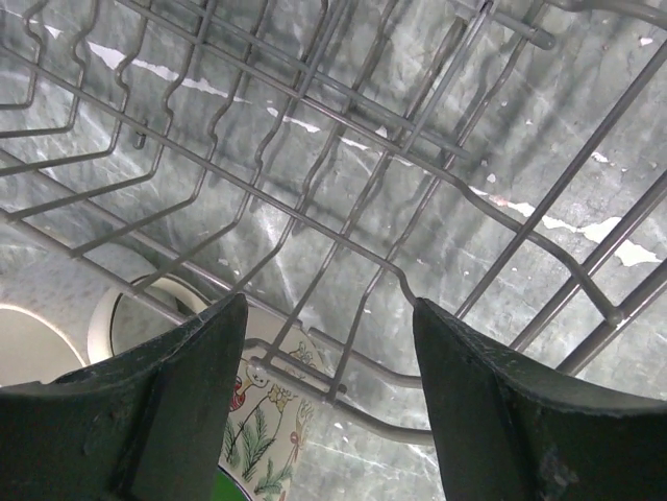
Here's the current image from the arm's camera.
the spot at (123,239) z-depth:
27.7 cm
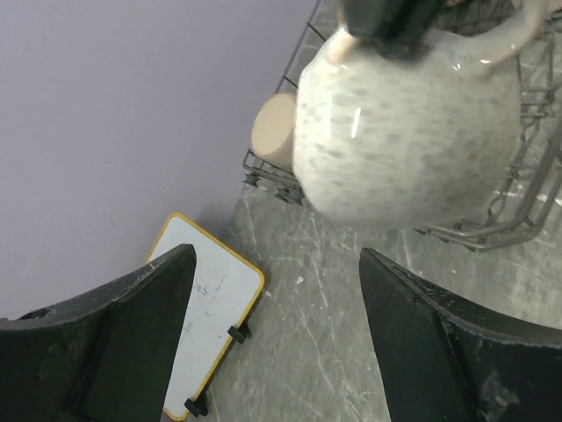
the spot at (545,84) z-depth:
35.4 cm
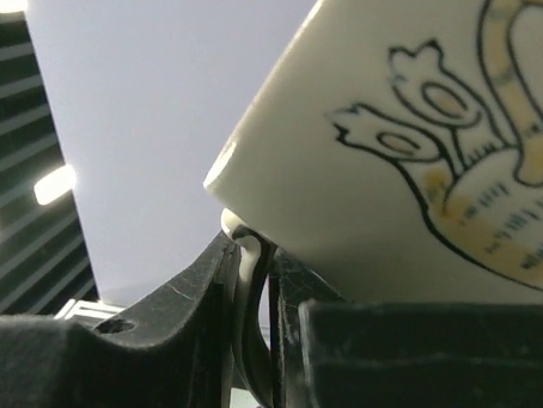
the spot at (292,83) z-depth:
8.6 cm
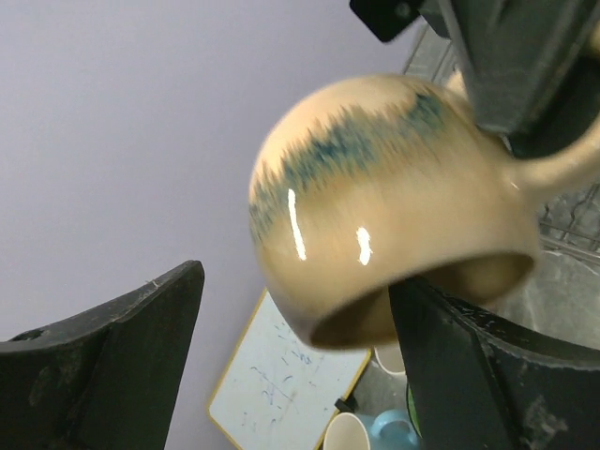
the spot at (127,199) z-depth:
57.1 cm
